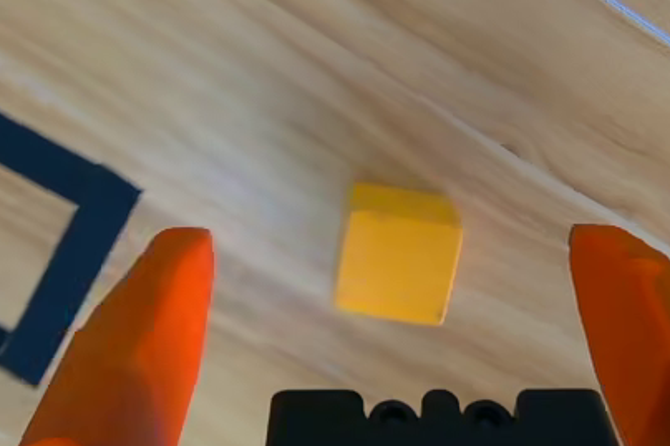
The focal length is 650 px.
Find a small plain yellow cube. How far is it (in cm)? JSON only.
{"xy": [405, 232], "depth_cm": 22.1}
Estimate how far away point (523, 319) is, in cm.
27.3
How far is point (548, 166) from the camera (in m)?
0.256
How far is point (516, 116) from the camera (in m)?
0.250
